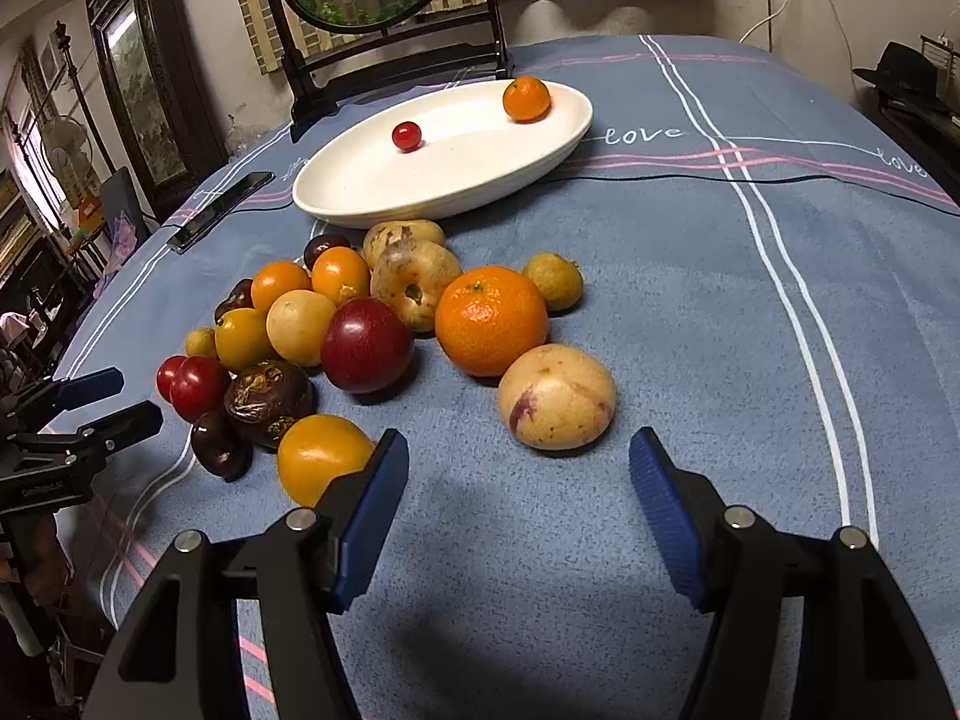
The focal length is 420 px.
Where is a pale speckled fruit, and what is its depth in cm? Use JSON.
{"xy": [555, 396], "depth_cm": 13.2}
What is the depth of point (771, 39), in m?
0.813
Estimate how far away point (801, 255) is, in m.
0.188
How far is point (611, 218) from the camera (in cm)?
23.3
